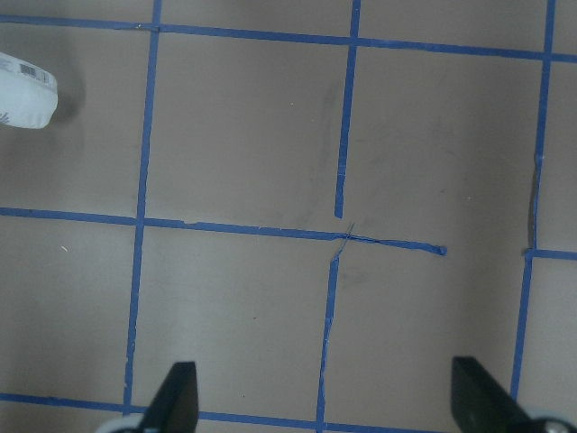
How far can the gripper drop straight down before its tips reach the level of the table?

About 36 centimetres

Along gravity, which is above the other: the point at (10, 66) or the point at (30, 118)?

The point at (10, 66)

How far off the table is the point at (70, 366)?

About 0 centimetres

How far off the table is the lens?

About 52 centimetres

